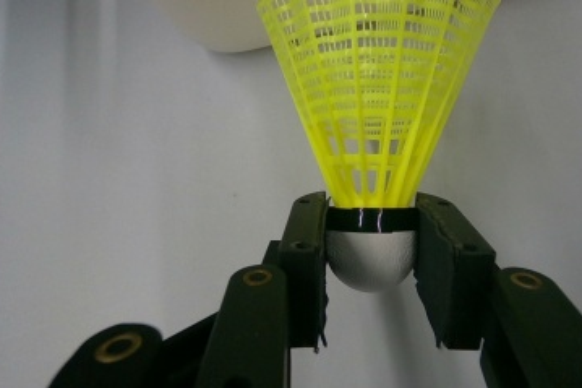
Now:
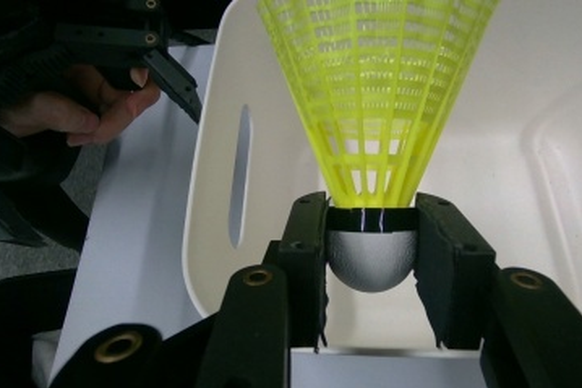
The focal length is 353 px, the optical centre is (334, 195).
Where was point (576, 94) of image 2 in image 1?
out of view
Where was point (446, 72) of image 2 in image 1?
moved
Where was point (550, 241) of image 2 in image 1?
out of view
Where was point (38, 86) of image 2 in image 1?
out of view
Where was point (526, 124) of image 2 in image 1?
out of view
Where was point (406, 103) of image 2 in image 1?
moved
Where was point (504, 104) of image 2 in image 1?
out of view
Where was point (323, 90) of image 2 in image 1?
moved
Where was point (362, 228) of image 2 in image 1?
moved
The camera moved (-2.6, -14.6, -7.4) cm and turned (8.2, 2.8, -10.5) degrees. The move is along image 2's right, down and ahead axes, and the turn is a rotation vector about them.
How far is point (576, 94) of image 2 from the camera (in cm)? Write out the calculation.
Match in image 1: out of view, so can't triangulate
Estimated depth ≈ 25.7 cm
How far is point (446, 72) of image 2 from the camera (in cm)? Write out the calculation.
Match in image 1: it moved, so can't triangulate
Estimated depth ≈ 7.5 cm
